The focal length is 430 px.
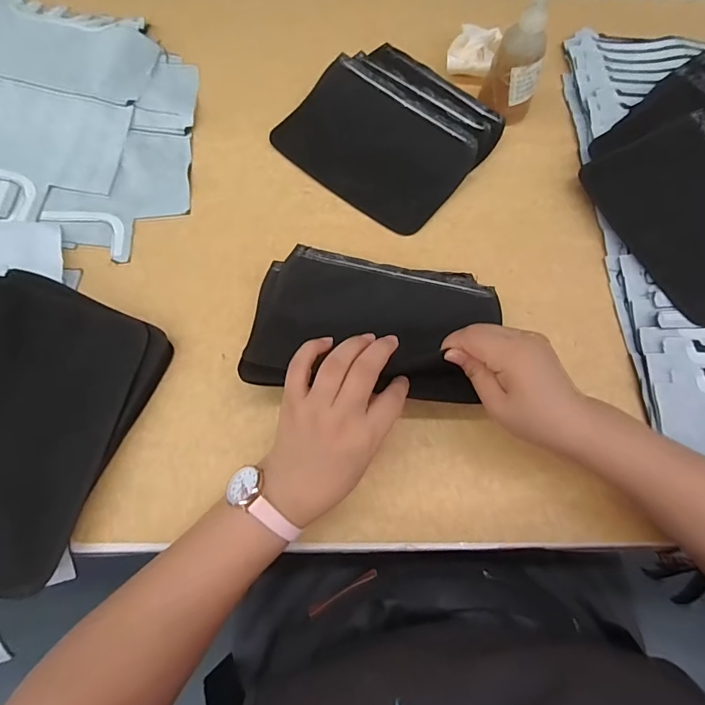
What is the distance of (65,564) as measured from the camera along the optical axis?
1.155 ft

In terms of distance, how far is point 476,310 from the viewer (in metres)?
0.414

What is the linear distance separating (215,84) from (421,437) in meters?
0.509

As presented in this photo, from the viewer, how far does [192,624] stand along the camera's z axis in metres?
0.285

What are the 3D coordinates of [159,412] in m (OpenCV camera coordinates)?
(-0.175, 0.053, 0.403)

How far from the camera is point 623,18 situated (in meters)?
0.600

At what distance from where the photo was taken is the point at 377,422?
0.304 meters

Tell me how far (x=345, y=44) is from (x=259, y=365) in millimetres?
534

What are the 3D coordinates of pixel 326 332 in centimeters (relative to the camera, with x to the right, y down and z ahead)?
(-2.3, -1.9, 38.6)

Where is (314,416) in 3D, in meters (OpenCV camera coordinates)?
(-0.026, 0.043, 0.302)

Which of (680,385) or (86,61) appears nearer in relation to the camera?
(680,385)

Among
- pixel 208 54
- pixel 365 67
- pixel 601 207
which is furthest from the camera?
pixel 208 54

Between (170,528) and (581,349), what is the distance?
16.14 inches

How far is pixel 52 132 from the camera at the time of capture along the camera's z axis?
19.02 inches

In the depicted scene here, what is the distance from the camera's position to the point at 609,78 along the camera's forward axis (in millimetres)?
548

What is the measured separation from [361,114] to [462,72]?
16.4cm

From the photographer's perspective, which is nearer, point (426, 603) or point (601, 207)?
point (426, 603)

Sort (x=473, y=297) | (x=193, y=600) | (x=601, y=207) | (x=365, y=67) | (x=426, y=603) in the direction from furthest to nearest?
1. (x=365, y=67)
2. (x=601, y=207)
3. (x=473, y=297)
4. (x=426, y=603)
5. (x=193, y=600)

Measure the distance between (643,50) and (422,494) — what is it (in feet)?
2.311

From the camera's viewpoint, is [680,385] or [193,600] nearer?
[193,600]

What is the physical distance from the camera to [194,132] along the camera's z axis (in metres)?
0.515

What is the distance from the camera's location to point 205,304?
43.8 centimetres

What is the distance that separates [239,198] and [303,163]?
88 millimetres
